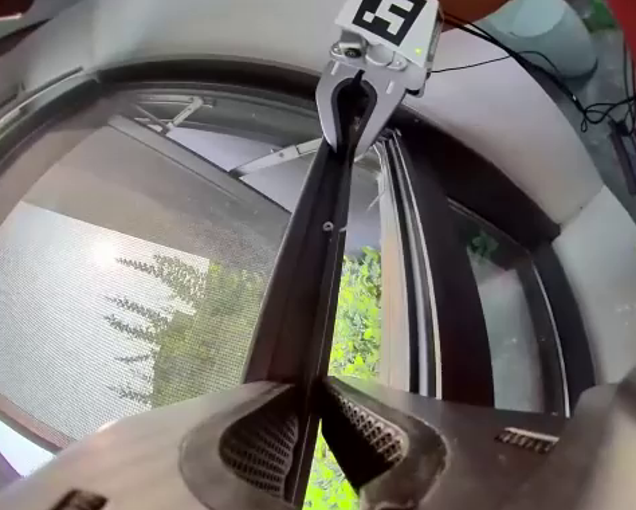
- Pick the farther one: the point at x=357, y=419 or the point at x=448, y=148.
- The point at x=448, y=148
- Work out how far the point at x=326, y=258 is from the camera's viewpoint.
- 13.7 cm
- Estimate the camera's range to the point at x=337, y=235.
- 14.8 cm
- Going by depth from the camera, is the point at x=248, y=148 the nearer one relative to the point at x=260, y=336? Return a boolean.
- False
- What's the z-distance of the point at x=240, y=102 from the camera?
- 35.2 cm
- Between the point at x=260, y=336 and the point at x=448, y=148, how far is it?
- 52.9 cm
